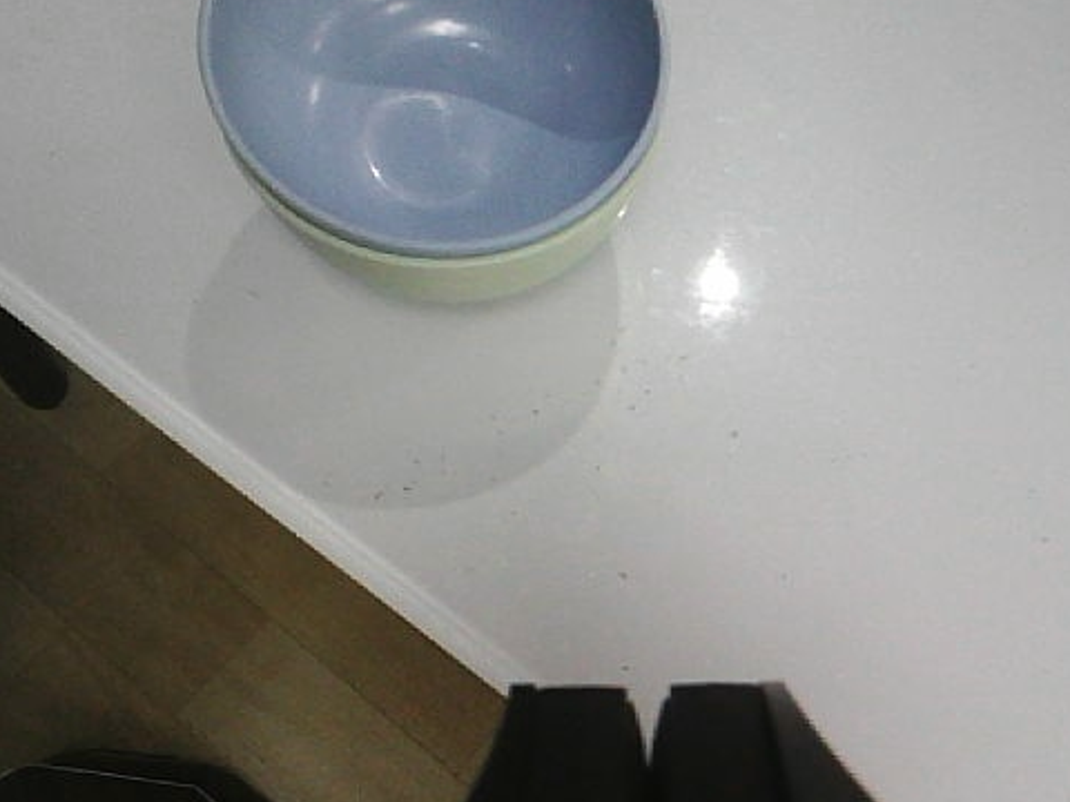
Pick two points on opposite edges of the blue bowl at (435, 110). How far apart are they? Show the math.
Real size ≈ 12.5 cm
Edges: (215, 111), (656, 111)
Size in pixels = 656 − 215 = 441 px
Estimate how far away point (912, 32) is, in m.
0.433
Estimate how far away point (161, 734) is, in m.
1.142
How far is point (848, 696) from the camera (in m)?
0.330
